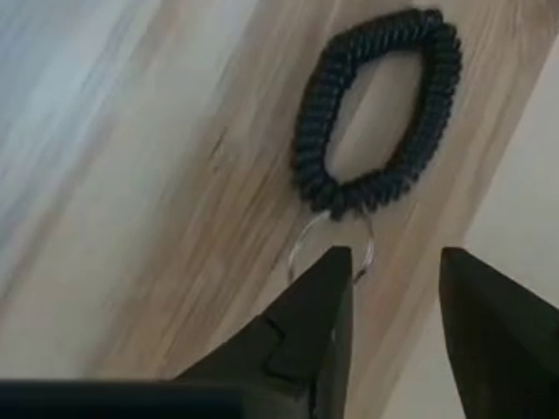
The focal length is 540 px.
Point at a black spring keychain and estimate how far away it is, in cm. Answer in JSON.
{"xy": [377, 111], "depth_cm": 14.7}
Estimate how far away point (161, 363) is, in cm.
13.2
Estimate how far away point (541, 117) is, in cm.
16.2
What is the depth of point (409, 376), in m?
0.151
